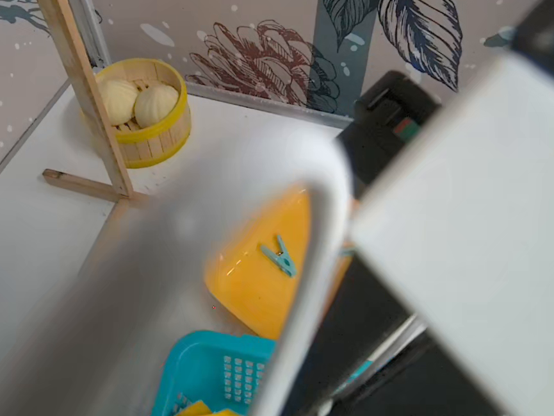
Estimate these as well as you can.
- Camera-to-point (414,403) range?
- Approx. 10.8cm.
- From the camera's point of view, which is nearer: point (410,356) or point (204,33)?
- Point (410,356).
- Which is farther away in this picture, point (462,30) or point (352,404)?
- Point (462,30).
